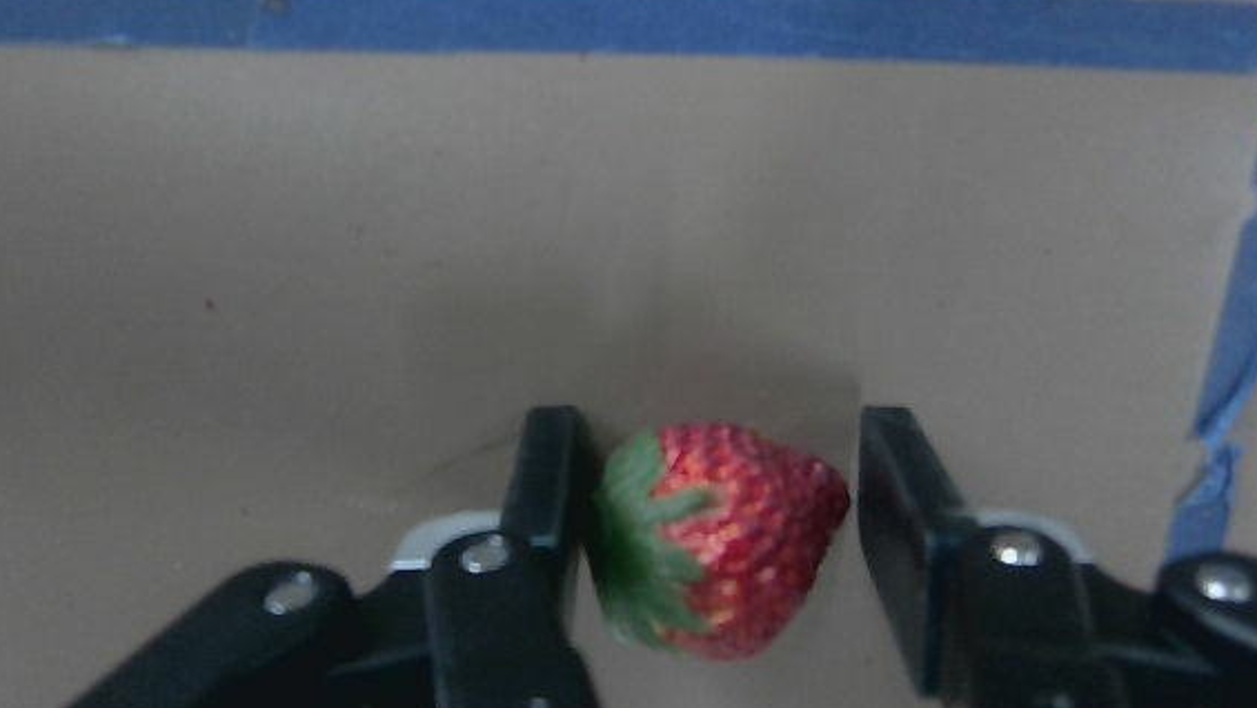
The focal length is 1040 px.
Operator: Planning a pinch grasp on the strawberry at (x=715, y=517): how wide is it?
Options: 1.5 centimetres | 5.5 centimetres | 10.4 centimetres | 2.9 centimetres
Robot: 2.9 centimetres
